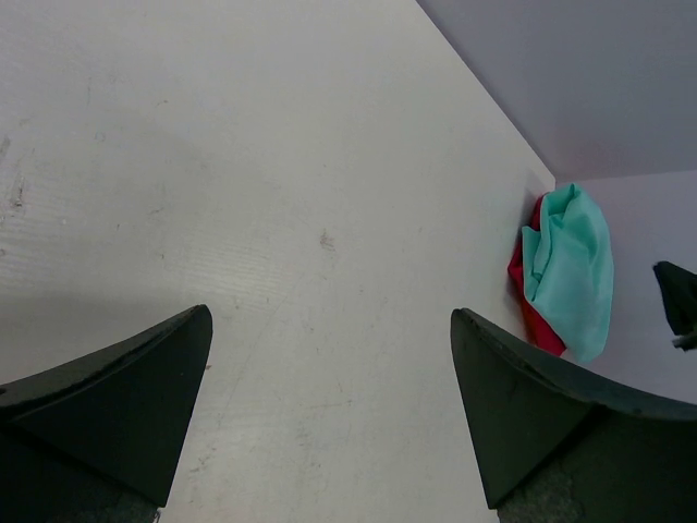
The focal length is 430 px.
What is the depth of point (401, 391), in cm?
41.6
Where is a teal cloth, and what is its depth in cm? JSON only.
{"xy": [567, 256], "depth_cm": 63.0}
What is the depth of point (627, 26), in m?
0.408
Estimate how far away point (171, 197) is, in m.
0.230
